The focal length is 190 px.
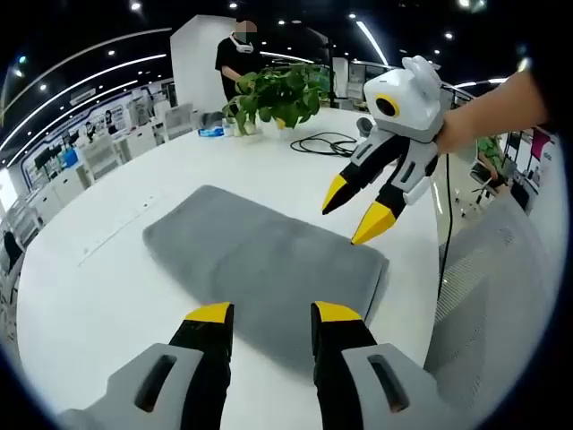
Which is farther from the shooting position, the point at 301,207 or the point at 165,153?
the point at 165,153

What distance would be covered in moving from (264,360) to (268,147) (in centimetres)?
60.1

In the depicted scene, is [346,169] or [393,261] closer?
[346,169]

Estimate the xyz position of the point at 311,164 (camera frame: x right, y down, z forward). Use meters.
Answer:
(0.083, -0.147, 0.495)

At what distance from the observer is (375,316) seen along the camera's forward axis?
182mm

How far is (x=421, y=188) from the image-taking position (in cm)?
14.6

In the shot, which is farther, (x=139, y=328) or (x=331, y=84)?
(x=331, y=84)

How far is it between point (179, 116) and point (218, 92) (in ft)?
2.190

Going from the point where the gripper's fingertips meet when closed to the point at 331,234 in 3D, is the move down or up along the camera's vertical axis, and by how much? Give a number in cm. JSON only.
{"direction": "up", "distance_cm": 2.7}

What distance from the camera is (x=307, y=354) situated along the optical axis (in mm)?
146

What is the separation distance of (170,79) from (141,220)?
6562mm

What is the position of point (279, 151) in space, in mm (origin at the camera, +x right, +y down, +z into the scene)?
(-2, -212, 577)

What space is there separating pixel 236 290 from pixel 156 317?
0.120 meters

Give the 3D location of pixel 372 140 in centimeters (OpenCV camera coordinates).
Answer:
(11.3, -9.7, 20.1)

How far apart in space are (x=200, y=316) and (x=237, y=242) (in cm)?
18.6

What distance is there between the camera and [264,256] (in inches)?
9.63

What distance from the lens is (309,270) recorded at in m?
0.227

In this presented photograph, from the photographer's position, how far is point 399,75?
11.4 cm

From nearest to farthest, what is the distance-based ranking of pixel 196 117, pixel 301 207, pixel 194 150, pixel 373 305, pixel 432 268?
pixel 373 305 < pixel 432 268 < pixel 301 207 < pixel 194 150 < pixel 196 117

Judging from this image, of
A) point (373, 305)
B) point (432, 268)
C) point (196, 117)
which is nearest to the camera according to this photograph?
point (373, 305)

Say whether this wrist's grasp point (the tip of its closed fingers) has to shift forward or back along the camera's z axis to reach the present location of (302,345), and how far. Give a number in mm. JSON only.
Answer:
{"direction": "forward", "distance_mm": 29}

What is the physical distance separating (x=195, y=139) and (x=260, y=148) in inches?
16.66

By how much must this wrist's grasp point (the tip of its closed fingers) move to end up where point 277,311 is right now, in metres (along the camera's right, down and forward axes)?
(-0.001, 0.048, 0.062)

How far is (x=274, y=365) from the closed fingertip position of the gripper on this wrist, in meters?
0.100

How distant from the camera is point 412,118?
0.426ft

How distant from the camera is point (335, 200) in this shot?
0.716ft

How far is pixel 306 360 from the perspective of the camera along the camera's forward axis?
0.142 m
